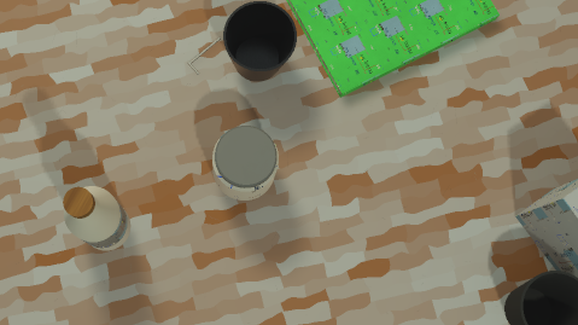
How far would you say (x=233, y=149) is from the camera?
3.452 ft

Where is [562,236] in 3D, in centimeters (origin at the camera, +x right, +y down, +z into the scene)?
(31.2, 8.3, 107.1)

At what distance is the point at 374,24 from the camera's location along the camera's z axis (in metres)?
1.179

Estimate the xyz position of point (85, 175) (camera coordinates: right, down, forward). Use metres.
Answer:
(-0.257, 0.017, 1.137)

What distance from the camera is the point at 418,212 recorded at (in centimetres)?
115.9

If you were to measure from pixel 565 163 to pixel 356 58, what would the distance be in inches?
11.62

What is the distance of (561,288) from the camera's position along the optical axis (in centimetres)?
109.9

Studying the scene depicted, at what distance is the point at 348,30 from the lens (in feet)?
3.854

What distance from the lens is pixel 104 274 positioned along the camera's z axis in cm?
111.7

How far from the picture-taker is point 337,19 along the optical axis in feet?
3.860

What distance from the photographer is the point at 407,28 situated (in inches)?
46.49

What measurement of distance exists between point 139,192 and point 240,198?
12.9cm

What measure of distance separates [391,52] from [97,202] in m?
0.445

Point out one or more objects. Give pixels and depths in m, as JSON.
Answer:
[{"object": "bottle", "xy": [95, 218], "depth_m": 0.949}, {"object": "cup", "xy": [552, 308], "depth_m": 1.143}, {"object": "jar", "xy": [245, 162], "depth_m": 1.050}]
